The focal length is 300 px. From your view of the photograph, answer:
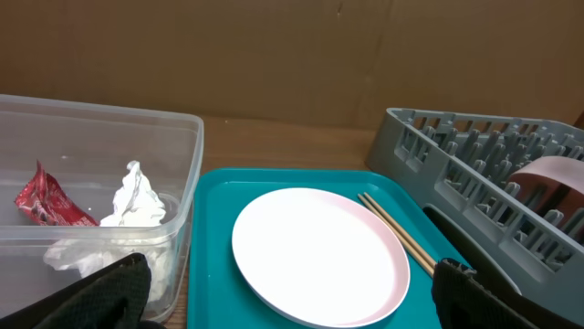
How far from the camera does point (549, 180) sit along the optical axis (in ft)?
1.173

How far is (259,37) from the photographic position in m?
0.533

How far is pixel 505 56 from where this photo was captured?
647 millimetres

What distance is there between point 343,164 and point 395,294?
0.269 metres

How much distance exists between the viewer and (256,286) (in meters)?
0.268

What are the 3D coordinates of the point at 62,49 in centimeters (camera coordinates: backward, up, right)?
(-49.2, 19.4, -38.6)

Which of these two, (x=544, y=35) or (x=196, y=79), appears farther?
(x=544, y=35)

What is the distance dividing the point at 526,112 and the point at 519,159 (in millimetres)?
214

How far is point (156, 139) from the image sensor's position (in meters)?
0.328

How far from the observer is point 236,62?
551 millimetres

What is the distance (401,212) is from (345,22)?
14.13 inches

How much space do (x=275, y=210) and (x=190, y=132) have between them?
13.1 centimetres

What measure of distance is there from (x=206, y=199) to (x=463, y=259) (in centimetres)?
31.6

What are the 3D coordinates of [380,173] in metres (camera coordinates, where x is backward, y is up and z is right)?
(-0.498, -0.013, 0.148)

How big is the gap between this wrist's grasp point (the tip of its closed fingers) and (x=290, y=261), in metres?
0.221

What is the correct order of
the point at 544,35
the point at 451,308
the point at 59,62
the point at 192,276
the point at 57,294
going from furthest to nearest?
the point at 544,35
the point at 59,62
the point at 192,276
the point at 451,308
the point at 57,294

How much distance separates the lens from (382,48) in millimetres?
586

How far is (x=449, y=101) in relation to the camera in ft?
2.243

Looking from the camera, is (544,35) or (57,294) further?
(544,35)

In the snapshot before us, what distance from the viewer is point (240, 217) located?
318 mm

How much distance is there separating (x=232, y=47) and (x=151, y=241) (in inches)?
17.26

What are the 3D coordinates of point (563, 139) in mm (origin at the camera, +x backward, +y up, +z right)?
(-649, 58, 599)

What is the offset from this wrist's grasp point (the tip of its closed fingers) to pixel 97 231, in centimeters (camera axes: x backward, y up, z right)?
(-7.8, -0.5, -11.5)

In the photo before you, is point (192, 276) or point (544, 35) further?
point (544, 35)

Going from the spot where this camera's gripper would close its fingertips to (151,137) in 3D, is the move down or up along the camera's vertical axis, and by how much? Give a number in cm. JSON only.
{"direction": "up", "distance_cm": 6.5}

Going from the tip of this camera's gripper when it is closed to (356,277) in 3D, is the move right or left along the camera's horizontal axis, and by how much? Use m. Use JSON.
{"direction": "right", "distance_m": 0.066}

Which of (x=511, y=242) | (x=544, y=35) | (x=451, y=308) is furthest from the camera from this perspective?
(x=544, y=35)
